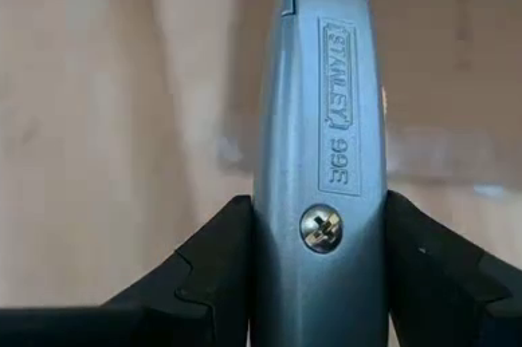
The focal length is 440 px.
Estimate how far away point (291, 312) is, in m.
0.085
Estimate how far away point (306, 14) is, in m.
0.109
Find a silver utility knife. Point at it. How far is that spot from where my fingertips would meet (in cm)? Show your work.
Where the fingertips would meet: at (317, 219), depth ≈ 10.9 cm
Silver utility knife: at (321, 304), depth ≈ 8.6 cm
Ahead = object depth - fingertip depth = 8.6 - 10.9 = -2.3 cm
Right of the fingertips ≈ -0.2 cm
Down from the fingertips ≈ 1.3 cm
Distance = √(ahead² + right² + down²) = √((-2.3)² + (-0.2)² + 1.3²) = 2.6 cm
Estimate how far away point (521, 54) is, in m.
0.200
